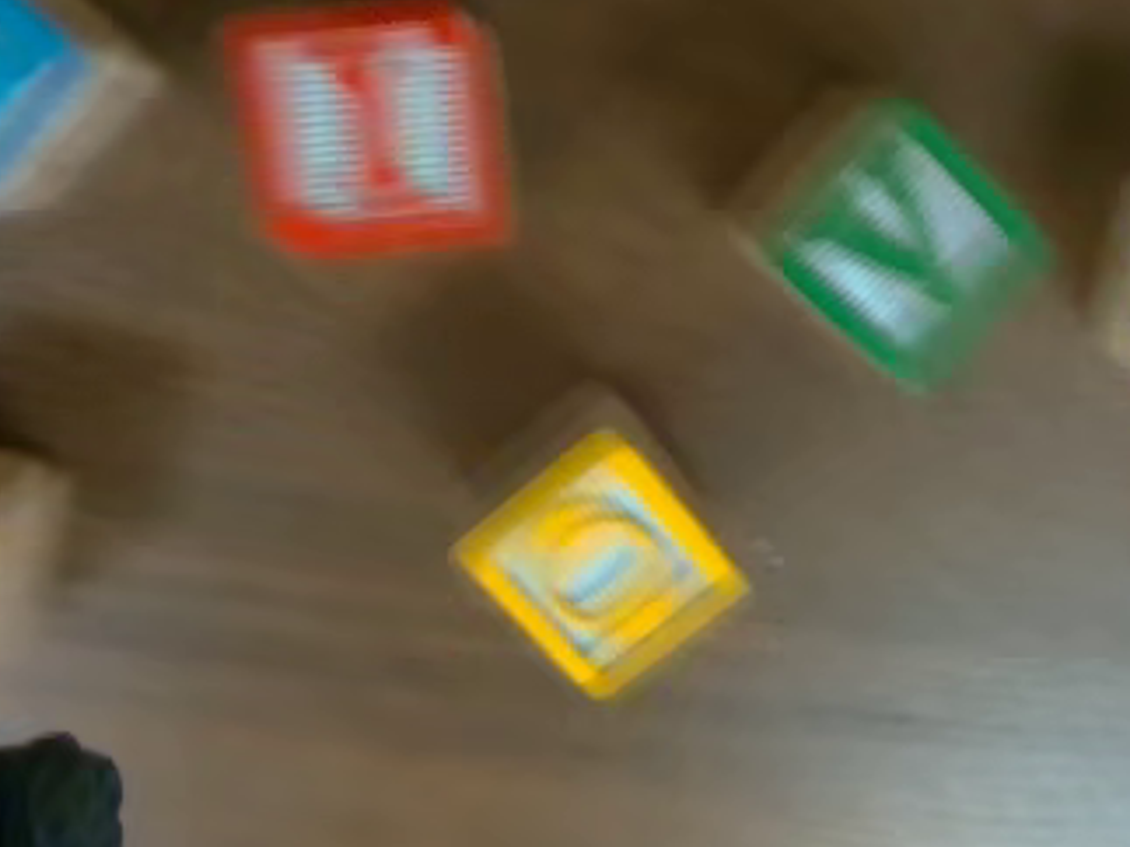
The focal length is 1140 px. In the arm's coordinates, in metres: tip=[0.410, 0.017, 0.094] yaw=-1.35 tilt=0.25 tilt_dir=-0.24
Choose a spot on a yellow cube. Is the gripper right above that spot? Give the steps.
Yellow cube: at (596, 561)
Going straight down, the gripper lands at: (610, 508)
Gap right in the image ≈ -0.002 m
Gap up in the image ≈ -0.008 m
Image right, in the arm's axes = (cos(yaw), sin(yaw)) = (cos(-1.35), sin(-1.35)) = (0.219, -0.976)
Image up, in the arm's axes = (-sin(yaw), cos(yaw)) = (0.976, 0.219)
Move = gap right · image right + gap up · image up = -0.002 · (0.219, -0.976) + (-0.008) · (0.976, 0.219) = (-0.008, 0.000) m
New position = tip + move = (0.410, 0.017) + (-0.008, 0.000) = (0.402, 0.017) m
Length of the move = √((-0.008)² + 0.000²) = 0.008 m
Lined up (within 0.02 m)? 0.008 < 0.02, so yes
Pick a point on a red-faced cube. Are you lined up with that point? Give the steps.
Red-faced cube: at (372, 75)
Going straight down, the gripper lands at: (610, 508)
Gap right in the image ≈ -0.030 m
Gap up in the image ≈ 0.061 m
Image right, in the arm's axes = (cos(yaw), sin(yaw)) = (cos(-1.35), sin(-1.35)) = (0.219, -0.976)
Image up, in the arm's axes = (-sin(yaw), cos(yaw)) = (0.976, 0.219)
Move = gap right · image right + gap up · image up = -0.030 · (0.219, -0.976) + 0.061 · (0.976, 0.219) = (0.053, 0.043) m
New position = tip + move = (0.410, 0.017) + (0.053, 0.043) = (0.463, 0.060) m
Length of the move = √(0.053² + 0.043²) = 0.068 m
Lined up (within 0.02 m)? 0.068 ≥ 0.02, so no
